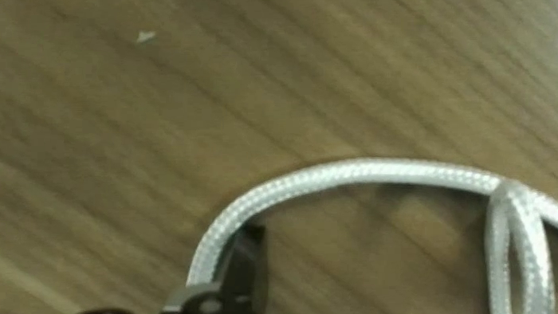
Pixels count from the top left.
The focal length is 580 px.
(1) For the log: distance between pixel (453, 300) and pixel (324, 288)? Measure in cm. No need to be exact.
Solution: It's about 4 cm.
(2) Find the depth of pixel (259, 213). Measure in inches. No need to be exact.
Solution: It's roughly 6 in from the lens.
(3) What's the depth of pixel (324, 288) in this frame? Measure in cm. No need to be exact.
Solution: Depth: 16 cm.
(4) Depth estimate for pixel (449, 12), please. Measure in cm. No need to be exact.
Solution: It's 14 cm away.
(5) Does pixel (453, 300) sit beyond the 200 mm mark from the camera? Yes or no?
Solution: no
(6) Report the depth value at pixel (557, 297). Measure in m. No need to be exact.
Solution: It's 0.16 m away.
